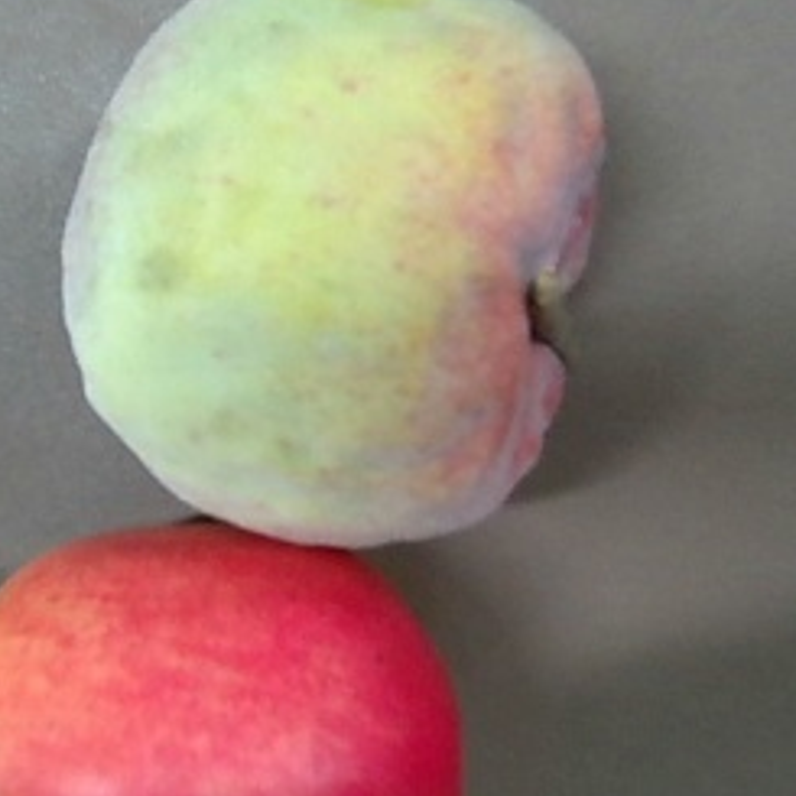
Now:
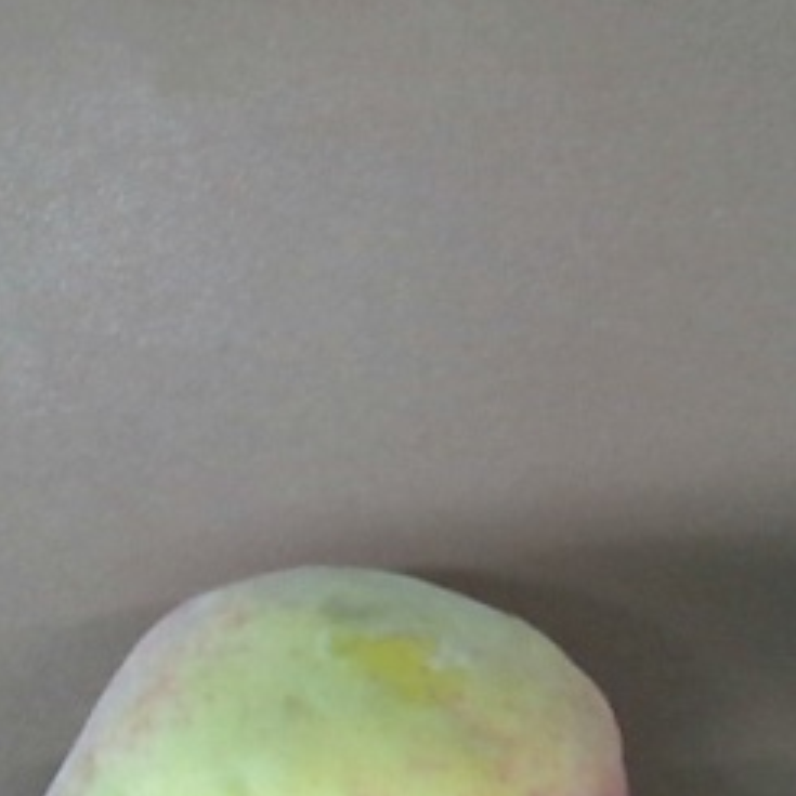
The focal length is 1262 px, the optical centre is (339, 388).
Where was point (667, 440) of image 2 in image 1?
out of view
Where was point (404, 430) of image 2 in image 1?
out of view
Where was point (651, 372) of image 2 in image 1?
out of view
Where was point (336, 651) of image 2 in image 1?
out of view
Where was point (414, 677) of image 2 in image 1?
out of view
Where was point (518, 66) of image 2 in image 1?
out of view
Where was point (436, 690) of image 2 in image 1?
out of view
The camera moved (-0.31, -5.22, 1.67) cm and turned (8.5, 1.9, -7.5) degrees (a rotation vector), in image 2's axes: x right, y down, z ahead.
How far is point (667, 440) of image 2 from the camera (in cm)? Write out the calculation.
In image 1: out of view, so can't triangulate
Depth ≈ 18.9 cm
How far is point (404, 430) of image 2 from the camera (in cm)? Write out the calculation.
In image 1: out of view, so can't triangulate
Depth ≈ 19.2 cm
